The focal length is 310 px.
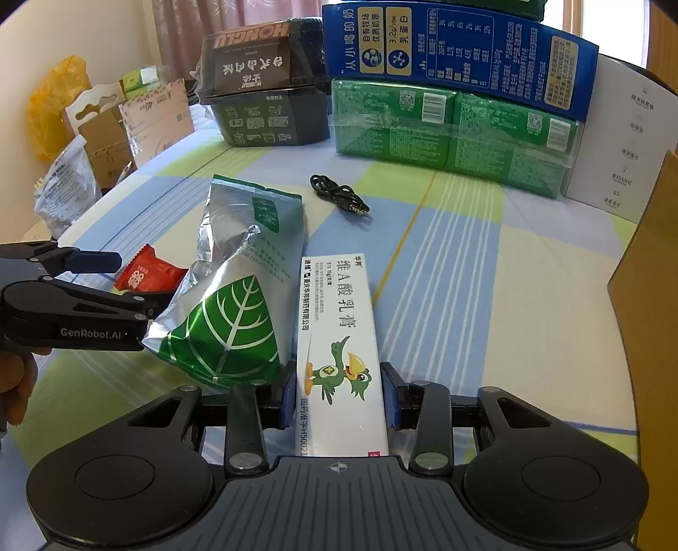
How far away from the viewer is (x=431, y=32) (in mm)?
214

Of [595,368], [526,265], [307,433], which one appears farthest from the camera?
[526,265]

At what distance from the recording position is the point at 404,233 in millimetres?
247

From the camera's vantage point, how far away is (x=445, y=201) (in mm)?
279

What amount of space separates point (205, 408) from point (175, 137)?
1.273m

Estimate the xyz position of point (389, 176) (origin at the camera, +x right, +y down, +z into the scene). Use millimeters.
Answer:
(52, -123, 313)

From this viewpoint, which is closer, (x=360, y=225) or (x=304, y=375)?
(x=304, y=375)

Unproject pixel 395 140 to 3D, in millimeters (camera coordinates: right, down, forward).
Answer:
(60, -165, 309)

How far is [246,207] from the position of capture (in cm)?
20.6

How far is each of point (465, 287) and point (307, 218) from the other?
0.470 feet

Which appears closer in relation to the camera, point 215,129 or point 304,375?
point 304,375

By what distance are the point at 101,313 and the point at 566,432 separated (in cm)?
19.0

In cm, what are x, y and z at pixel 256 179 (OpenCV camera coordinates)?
(-9.2, -12.7, 32.6)

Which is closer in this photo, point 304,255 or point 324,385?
point 324,385

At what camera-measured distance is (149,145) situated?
875mm

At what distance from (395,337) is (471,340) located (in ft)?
0.153

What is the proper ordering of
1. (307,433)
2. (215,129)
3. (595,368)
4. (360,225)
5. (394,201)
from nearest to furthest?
(307,433) < (595,368) < (360,225) < (394,201) < (215,129)

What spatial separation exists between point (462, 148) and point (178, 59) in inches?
69.35

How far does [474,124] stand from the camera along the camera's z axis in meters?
0.260

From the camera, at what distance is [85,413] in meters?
0.149

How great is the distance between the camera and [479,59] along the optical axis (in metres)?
0.215

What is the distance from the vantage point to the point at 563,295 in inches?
7.63

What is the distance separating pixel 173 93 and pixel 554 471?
53.70 inches
